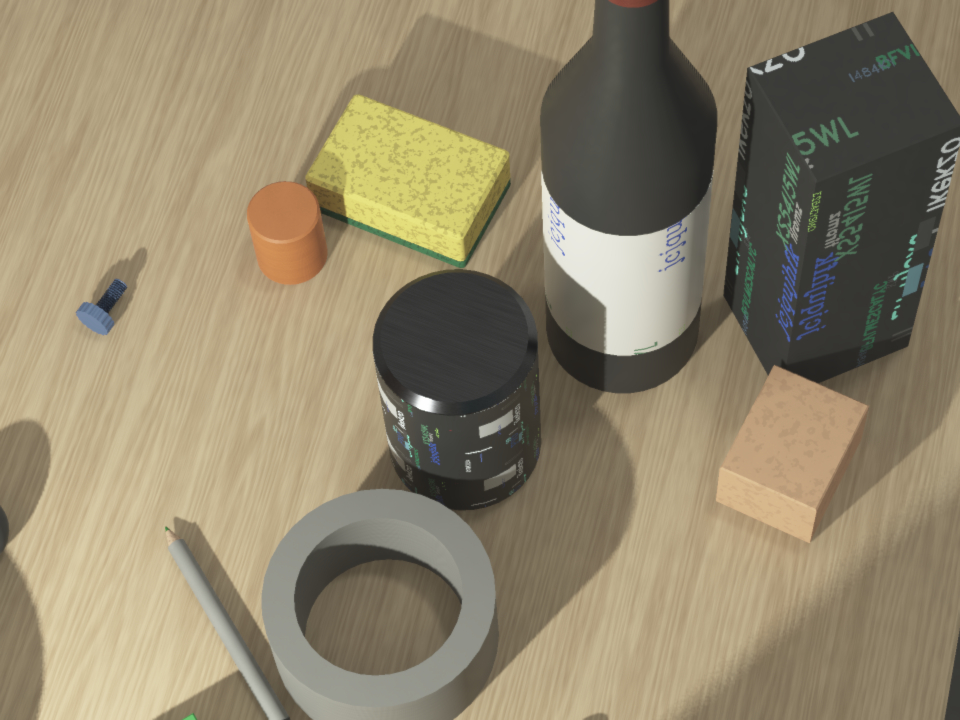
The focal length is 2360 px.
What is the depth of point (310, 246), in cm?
116.8
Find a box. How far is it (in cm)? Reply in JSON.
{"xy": [791, 453], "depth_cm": 109.6}
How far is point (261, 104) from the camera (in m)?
1.245
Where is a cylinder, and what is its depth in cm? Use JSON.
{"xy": [287, 232], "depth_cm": 115.7}
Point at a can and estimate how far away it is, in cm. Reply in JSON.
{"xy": [459, 387], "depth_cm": 103.7}
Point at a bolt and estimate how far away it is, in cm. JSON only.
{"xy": [101, 309], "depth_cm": 116.9}
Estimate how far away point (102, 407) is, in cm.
116.4
